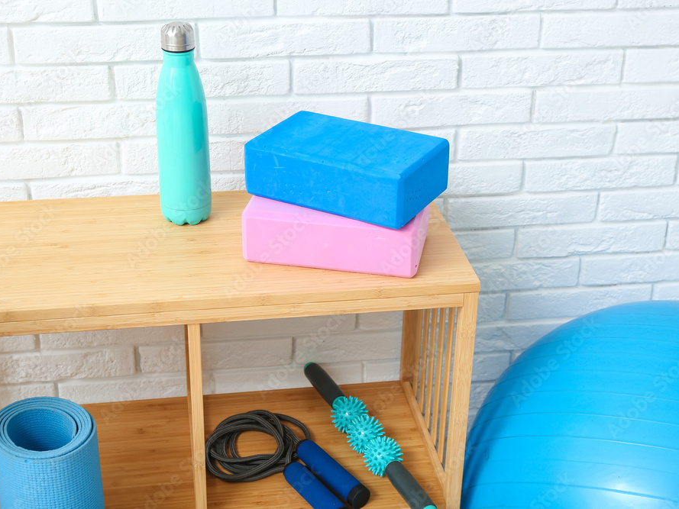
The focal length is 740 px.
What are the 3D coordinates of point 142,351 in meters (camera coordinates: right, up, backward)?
(-0.40, -0.20, -1.49)

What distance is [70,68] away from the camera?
1.27 metres

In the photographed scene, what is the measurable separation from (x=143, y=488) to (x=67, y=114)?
670 mm

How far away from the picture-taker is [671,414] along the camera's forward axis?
1.05 meters

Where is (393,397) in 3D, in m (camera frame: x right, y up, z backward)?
(0.11, -0.30, -1.54)

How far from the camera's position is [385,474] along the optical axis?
131 cm

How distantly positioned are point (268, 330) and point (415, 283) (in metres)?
0.53

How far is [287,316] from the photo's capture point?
1.05 metres

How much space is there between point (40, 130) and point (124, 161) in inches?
6.0

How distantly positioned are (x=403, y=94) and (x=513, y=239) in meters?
0.40

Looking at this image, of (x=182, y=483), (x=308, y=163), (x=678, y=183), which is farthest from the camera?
(x=678, y=183)

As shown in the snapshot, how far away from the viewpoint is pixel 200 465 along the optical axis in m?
1.13

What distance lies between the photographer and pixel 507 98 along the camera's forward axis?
4.66ft

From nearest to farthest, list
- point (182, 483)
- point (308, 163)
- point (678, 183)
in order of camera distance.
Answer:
point (308, 163) < point (182, 483) < point (678, 183)

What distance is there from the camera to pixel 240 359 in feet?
5.05

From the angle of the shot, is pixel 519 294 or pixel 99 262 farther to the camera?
pixel 519 294

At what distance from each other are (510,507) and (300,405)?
1.72ft

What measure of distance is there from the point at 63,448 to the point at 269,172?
0.48m

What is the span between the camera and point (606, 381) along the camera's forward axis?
3.69 feet

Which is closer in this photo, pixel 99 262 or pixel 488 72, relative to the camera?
pixel 99 262

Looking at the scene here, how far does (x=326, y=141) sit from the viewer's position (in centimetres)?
112

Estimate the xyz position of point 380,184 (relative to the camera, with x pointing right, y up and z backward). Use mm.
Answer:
(57, 97, -1017)

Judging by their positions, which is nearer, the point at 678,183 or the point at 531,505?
the point at 531,505
